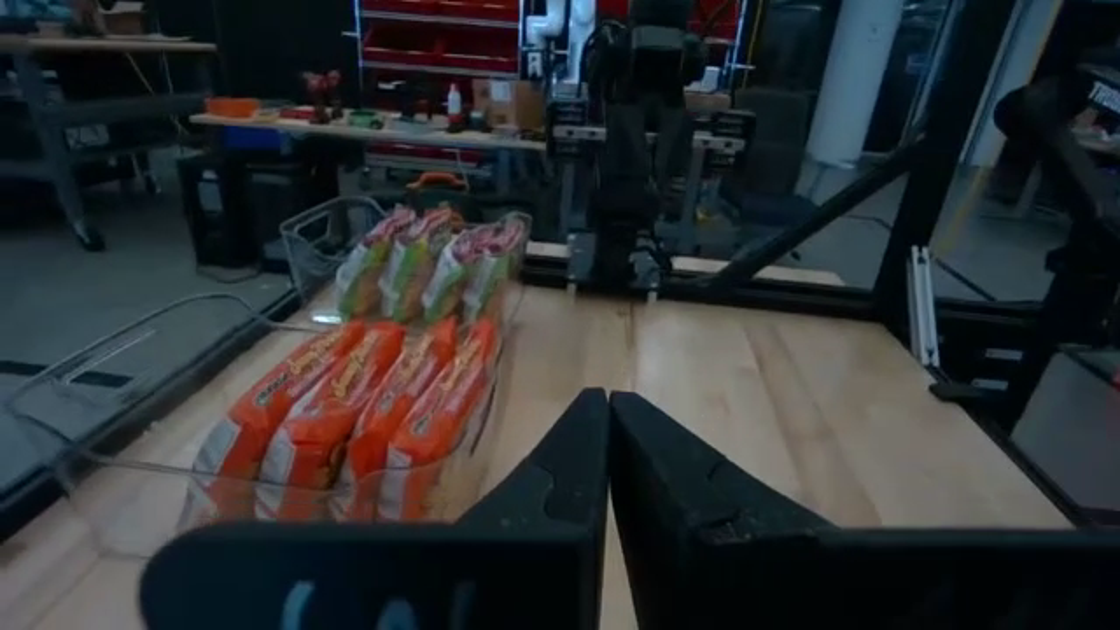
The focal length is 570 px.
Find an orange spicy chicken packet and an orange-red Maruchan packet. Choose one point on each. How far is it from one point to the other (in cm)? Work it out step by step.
Orange spicy chicken packet: pixel (308, 440), depth: about 29.6 cm
Orange-red Maruchan packet: pixel (426, 438), depth: about 29.6 cm
Difference in the image plane: about 6.2 cm
Depth difference = 29.6 - 29.6 = 0.0 cm
Straight-line distance = sqrt(difference in the image plane^2 + depth difference^2) = sqrt(6.2^2 + 0.0^2) = 6.2 cm
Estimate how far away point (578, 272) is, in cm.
77.5
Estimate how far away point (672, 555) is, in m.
0.07
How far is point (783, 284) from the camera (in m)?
0.80
